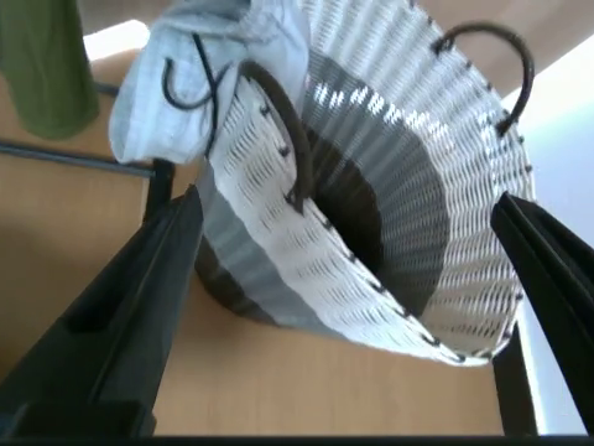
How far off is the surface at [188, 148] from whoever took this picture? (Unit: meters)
0.414 m
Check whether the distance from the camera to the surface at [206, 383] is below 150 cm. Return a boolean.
true
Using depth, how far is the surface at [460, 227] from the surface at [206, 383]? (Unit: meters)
0.466 m
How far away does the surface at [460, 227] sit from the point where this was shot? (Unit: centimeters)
55.5 cm
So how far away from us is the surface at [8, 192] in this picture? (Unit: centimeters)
63.1 cm
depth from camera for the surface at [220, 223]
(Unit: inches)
19.8 in
